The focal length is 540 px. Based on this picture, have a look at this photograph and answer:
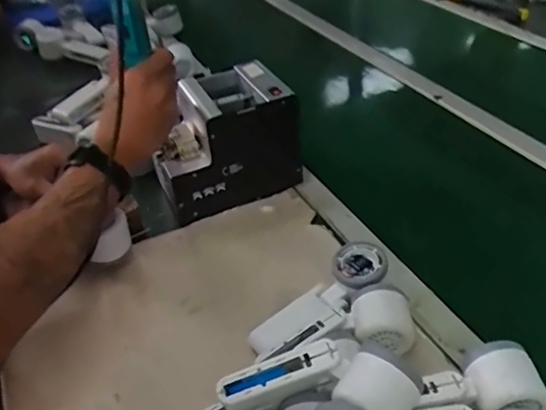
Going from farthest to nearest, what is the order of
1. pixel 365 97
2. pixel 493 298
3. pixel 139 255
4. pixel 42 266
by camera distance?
pixel 365 97
pixel 493 298
pixel 139 255
pixel 42 266

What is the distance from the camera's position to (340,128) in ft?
5.028

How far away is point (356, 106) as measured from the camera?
5.181ft

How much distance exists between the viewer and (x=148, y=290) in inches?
23.35

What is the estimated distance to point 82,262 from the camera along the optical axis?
54.1cm

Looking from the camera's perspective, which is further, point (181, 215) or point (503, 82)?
point (503, 82)

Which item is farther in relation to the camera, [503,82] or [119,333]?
[503,82]

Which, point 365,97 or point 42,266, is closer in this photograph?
point 42,266

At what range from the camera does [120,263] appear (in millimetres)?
616

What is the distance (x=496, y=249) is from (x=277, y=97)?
0.820 meters

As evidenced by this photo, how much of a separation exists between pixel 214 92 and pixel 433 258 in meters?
0.774

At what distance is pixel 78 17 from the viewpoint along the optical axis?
0.958m

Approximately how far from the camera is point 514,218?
3.991 ft

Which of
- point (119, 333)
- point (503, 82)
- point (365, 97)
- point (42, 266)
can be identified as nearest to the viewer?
point (42, 266)

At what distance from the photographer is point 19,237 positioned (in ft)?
1.555

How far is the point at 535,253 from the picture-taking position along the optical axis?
1.232 meters

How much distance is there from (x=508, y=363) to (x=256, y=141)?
0.374 meters

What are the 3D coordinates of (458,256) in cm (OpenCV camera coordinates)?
(43.7, 12.1, 126.1)

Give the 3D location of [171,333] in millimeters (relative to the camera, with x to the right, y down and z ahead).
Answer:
(-106, 133, 557)

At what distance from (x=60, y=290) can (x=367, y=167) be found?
3.444ft

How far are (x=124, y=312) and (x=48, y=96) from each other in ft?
1.340

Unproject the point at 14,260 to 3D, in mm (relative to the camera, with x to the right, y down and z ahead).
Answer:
(-227, 49, 470)

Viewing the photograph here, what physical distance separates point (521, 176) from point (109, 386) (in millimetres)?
1010
